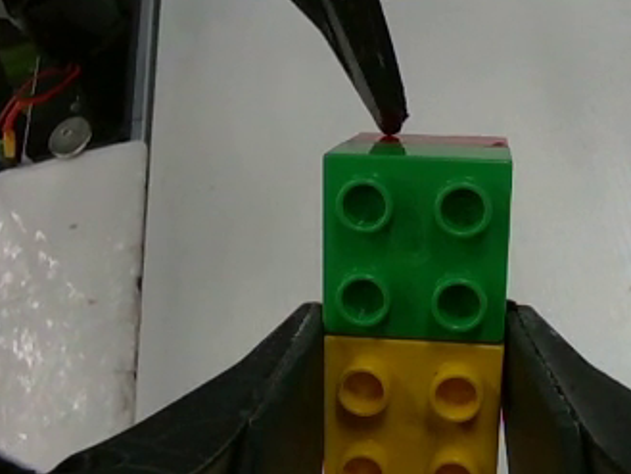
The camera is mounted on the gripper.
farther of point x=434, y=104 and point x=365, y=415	point x=434, y=104
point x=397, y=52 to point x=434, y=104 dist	48mm
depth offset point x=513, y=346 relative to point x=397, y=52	-339mm
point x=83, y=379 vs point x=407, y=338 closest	point x=407, y=338
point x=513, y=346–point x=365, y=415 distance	28mm
